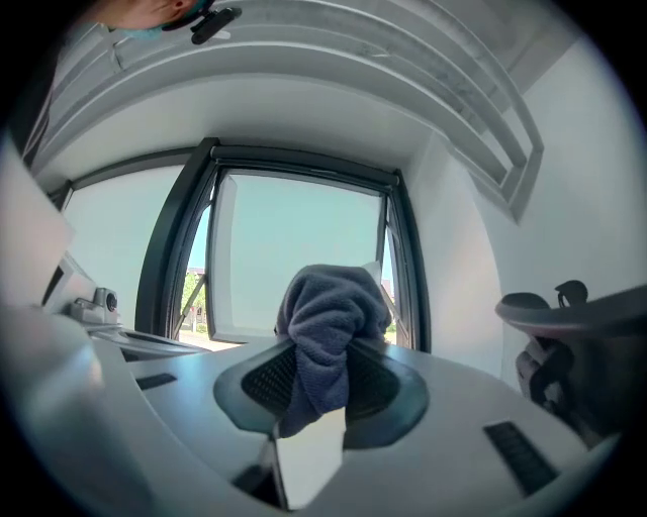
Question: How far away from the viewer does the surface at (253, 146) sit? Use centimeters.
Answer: 51.4 cm.

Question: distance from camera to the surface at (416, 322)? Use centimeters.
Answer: 47.7 cm.

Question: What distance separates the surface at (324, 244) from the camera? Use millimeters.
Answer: 705 mm.

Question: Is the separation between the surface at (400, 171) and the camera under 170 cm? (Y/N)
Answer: Y.

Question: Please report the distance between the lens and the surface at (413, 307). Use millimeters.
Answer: 494 mm.

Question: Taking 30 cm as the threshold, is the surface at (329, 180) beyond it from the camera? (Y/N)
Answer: Y.

